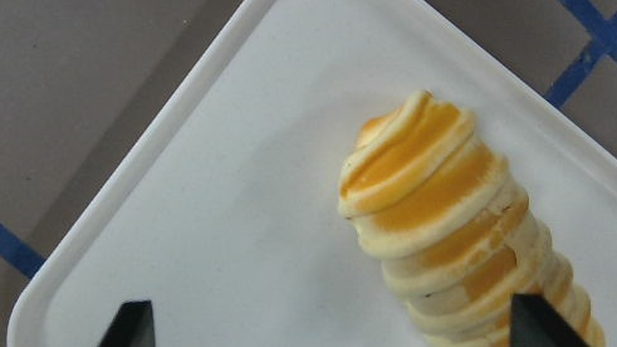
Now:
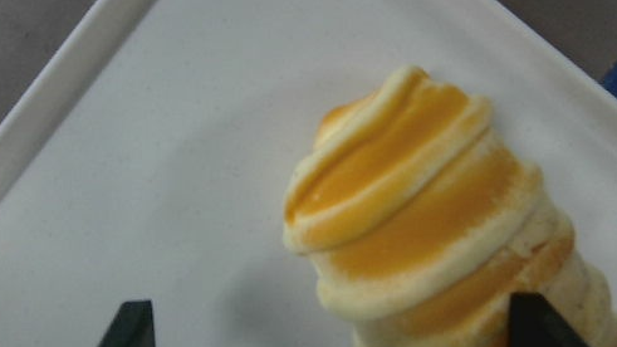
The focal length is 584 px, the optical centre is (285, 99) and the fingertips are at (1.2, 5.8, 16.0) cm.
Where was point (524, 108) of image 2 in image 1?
[494, 114]
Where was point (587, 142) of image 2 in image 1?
[536, 137]
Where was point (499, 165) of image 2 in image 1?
[481, 156]
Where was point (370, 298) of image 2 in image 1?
[400, 243]
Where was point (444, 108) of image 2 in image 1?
[445, 119]
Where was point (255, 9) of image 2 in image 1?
[311, 50]
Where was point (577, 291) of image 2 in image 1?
[530, 236]
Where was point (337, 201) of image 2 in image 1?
[378, 182]
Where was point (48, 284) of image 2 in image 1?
[168, 247]
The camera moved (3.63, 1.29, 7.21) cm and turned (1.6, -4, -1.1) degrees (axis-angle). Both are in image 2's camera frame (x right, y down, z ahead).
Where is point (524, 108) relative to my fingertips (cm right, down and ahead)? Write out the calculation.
Same point in image 1: (494, 114)
Lens distortion: small
Corrected for the turn = (494, 114) rotated by (-1.6, 4, 1.1) degrees = (541, 136)
Parallax in y = 136 - 108 = 28 px
Pixels from centre = 136 - 99 = 37 px
Depth = (focal length × move down - pixels from centre × move ahead) / parallax = (584 × 1.29 - 37 × 7.21) / 28 = (753.36 - 266.77) / 28 = 486.59 / 28 = 17.4 cm
Right of the camera = (x - centre x) × depth / focal length = (524 - 285) × 17.4 / 584 = 7.1 cm
Down from the camera = (y - centre y) × depth / focal length = (108 - 99) × 17.4 / 584 = 0.3 cm
Offset = (right, down, depth) - fingertips = (7.1, 0.3, 17.4) - (1.2, 5.8, 16.0) = (5.9, -5.5, 1.4) cm
Between the fingers? no
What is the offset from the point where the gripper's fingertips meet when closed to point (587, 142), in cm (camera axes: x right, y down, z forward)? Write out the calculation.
Same point in image 1: (536, 137)
Lens distortion: small
Corrected for the turn = (536, 137) rotated by (-1.6, 4, 1.1) degrees = (586, 160)
Parallax in y = 160 - 142 = 18 px
Pixels from centre = 160 - 99 = 61 px
Depth = (focal length × move down - pixels from centre × move ahead) / parallax = (584 × 1.29 - 61 × 7.21) / 18 = (753.36 - 439.81) / 18 = 313.55 / 18 = 17.4 cm
Right of the camera = (x - centre x) × depth / focal length = (587 - 285) × 17.4 / 584 = 9.0 cm
Down from the camera = (y - centre y) × depth / focal length = (142 - 99) × 17.4 / 584 = 1.3 cm
Offset = (right, down, depth) - fingertips = (9.0, 1.3, 17.4) - (1.2, 5.8, 16.0) = (7.8, -4.5, 1.4) cm
Between the fingers? no
